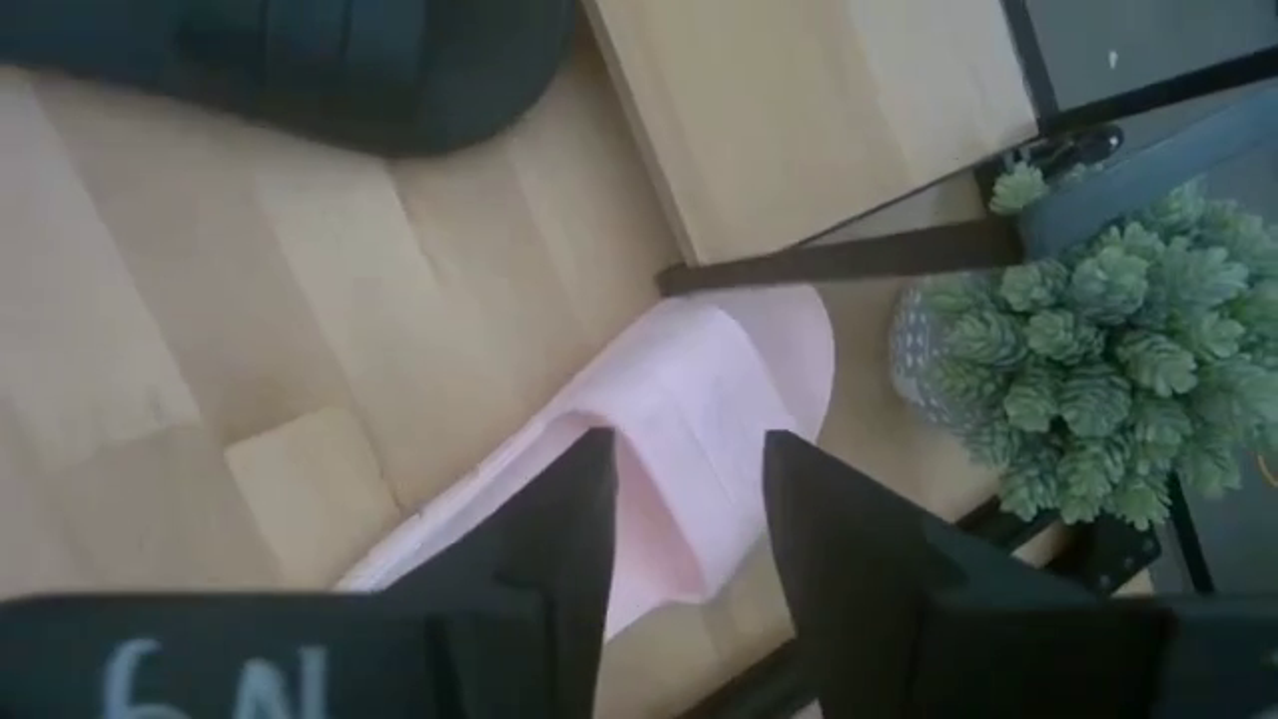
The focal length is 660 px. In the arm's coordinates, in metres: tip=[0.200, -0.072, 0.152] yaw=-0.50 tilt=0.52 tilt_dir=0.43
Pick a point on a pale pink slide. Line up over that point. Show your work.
Pale pink slide: at (687, 450)
Spot straight below the gripper: (540, 425)
Error right in the image ≈ 0.045 m
Error up in the image ≈ -0.007 m
Image right, in the arm's axes = (cos(yaw), sin(yaw)) = (cos(-0.50), sin(-0.50)) = (0.878, -0.479)
Image up, in the arm's axes = (-sin(yaw), cos(yaw)) = (0.479, 0.878)
Move = error right × image right + error up × image up = 0.045 × (0.878, -0.479) + (-0.007) × (0.479, 0.878) = (0.036, -0.028) m
Goal = tip + move = (0.200, -0.072) + (0.036, -0.028) = (0.236, -0.100) m
Distance to move = √(0.036² + (-0.028)²) = 0.046 m
Lined up before moving (within 0.02 m)? 0.046 ≥ 0.02, so no
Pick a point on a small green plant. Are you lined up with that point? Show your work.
Small green plant: at (1089, 350)
Spot straight below the gripper: (540, 425)
Error right in the image ≈ 0.174 m
Error up in the image ≈ 0.026 m
Image right, in the arm's axes = (cos(yaw), sin(yaw)) = (cos(-0.50), sin(-0.50)) = (0.878, -0.479)
Image up, in the arm's axes = (-sin(yaw), cos(yaw)) = (0.479, 0.878)
Move = error right × image right + error up × image up = 0.174 × (0.878, -0.479) + 0.026 × (0.479, 0.878) = (0.165, -0.061) m
Goal = tip + move = (0.200, -0.072) + (0.165, -0.061) = (0.365, -0.133) m
Distance to move = √(0.165² + (-0.061)²) = 0.176 m
Lined up (within 0.02 m)? 0.176 ≥ 0.02, so no
